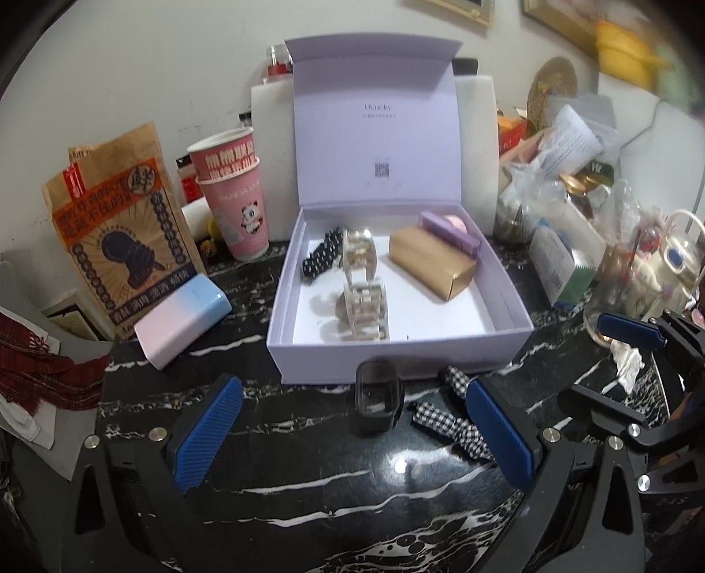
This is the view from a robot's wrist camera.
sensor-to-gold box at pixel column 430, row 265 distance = 11.3 in
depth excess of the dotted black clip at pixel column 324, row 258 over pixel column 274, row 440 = 4.9 in
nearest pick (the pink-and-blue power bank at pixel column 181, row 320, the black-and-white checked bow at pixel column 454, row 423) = The black-and-white checked bow
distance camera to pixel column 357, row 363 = 8.4 in
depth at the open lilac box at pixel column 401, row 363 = 8.5 in
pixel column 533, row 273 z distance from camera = 12.9 in
